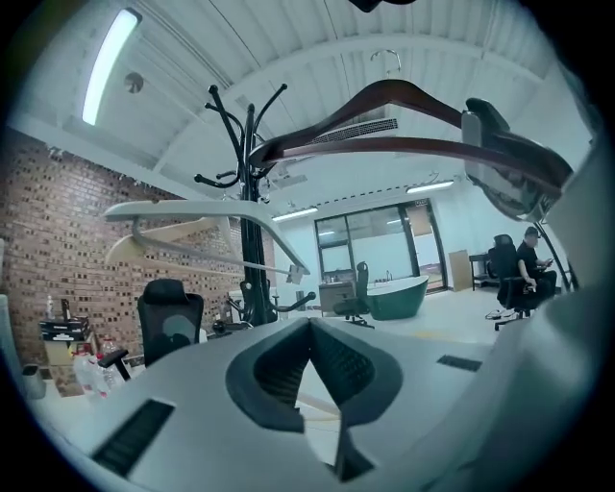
In this image, the depth of the spot at 438,264 is roughly 3.8 m.
In this image, the depth of the spot at 207,154 is roughly 2.1 m.
In this image, the depth of the spot at 307,175 is roughly 2.6 m.
In this image, the depth of the spot at 373,277 is roughly 4.5 m.
In this image, the depth of the spot at 203,266 is roughly 2.7 m.
In this image, the depth of the spot at 305,126 is roughly 2.0 m.
A straight line from the spot at 373,277 to the spot at 438,264 would be 2.3 m long.
